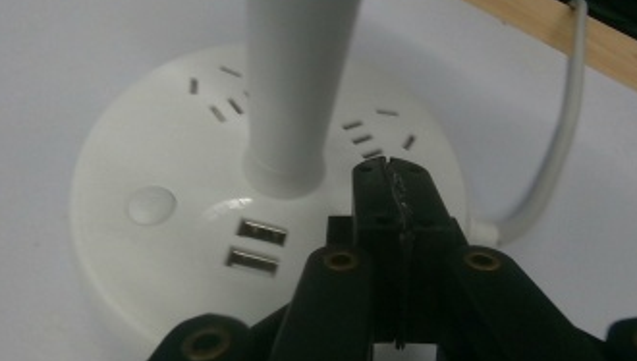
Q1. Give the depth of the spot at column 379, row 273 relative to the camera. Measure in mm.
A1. 77

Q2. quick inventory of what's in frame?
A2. round white base with slots and ports, upright post, white cord, black gripper

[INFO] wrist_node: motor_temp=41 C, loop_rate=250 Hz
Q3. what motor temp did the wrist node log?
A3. 41 C

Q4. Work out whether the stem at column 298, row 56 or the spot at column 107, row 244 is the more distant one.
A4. spot at column 107, row 244

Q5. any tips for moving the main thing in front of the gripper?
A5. Hold it gently by the upright post and don't tug on the attached cord.

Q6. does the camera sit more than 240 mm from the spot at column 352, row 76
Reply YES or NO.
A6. NO.

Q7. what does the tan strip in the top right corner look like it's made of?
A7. wood

